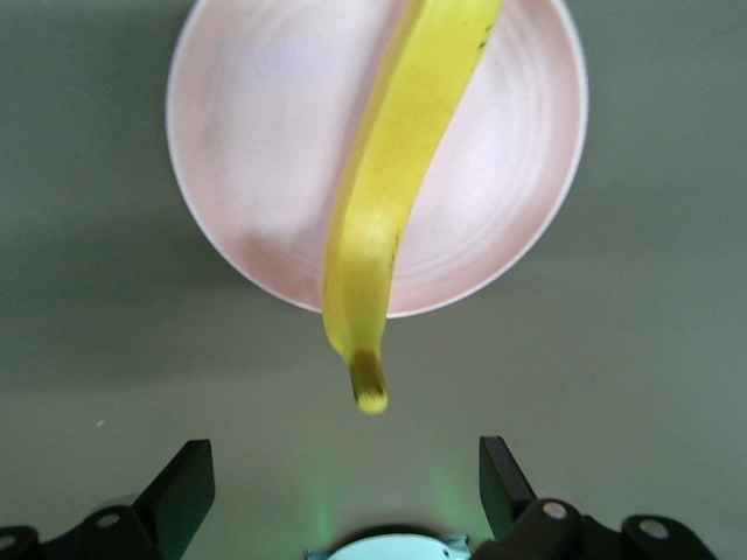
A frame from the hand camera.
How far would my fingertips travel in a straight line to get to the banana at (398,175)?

Close to 12.1 cm.

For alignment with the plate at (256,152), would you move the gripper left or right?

Going by the photo, left.

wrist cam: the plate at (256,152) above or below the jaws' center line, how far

The plate at (256,152) is 11.7 cm up.

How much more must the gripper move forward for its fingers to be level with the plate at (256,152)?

The plate at (256,152) is 8.1 cm ahead.

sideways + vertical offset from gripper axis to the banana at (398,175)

Move the gripper 2.2 cm right and 10.3 cm up.

